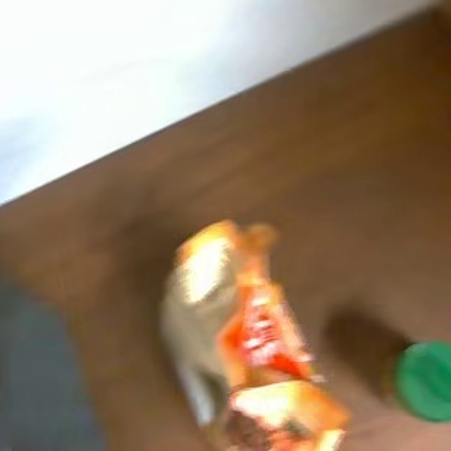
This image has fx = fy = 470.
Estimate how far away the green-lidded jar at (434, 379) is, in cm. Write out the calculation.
Real size ≈ 6.3 cm
Edge pixels: (434, 342), (434, 421)
Size in pixels = 421 − 342 = 79 px
Depth = focal length × real size / size in pixels = 470 × 6.3 / 79 = 37.5 cm
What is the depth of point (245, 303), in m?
0.35
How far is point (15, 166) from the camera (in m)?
0.54
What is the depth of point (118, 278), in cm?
53.5
